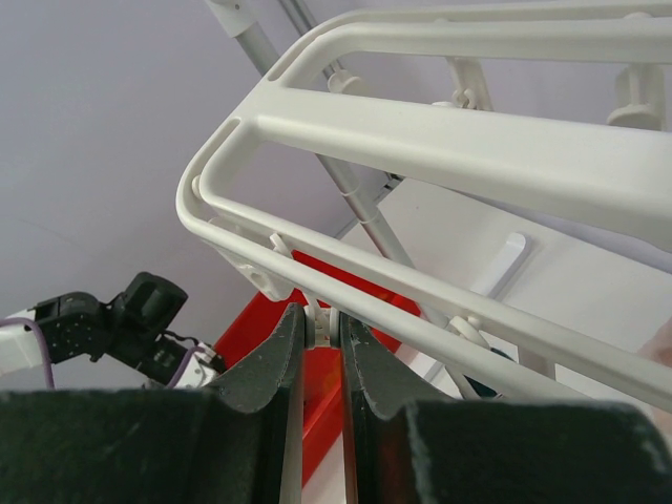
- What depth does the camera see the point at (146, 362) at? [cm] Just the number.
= 49.9
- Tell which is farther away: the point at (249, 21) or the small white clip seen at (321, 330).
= point at (249, 21)
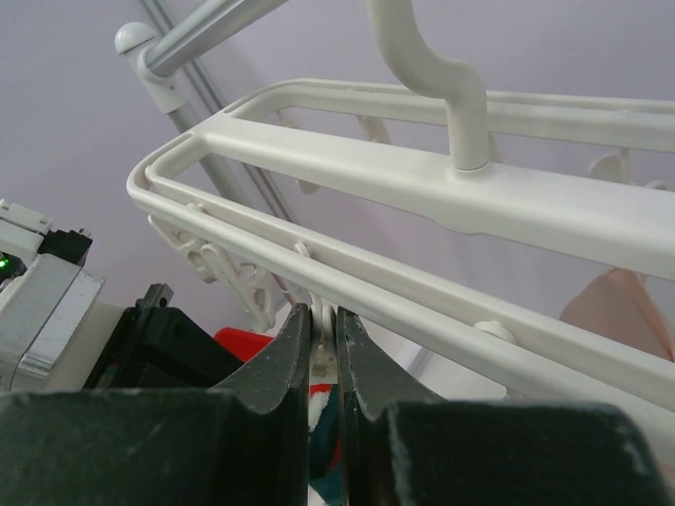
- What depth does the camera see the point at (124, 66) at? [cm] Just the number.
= 69.4
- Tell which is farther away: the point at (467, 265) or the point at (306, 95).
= point at (467, 265)
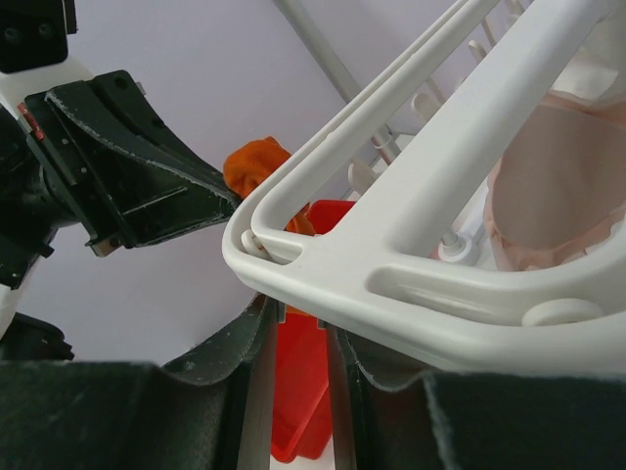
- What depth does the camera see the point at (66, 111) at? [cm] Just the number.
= 20.2
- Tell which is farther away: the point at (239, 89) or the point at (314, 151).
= point at (239, 89)
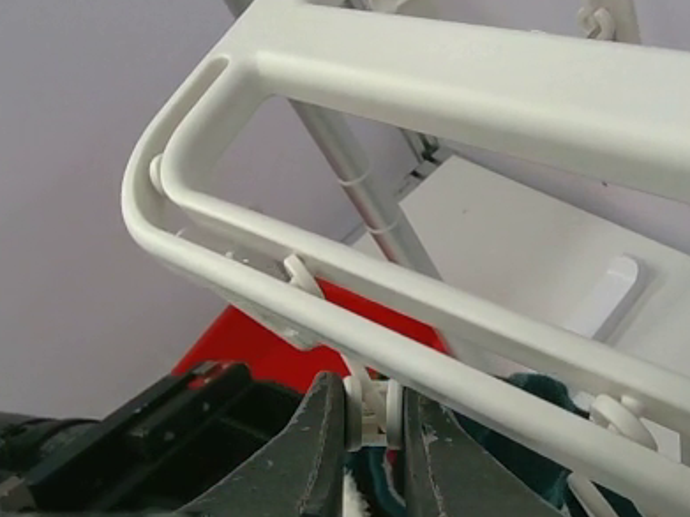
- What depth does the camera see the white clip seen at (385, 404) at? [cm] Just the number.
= 13.5
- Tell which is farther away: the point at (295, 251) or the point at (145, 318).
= point at (145, 318)
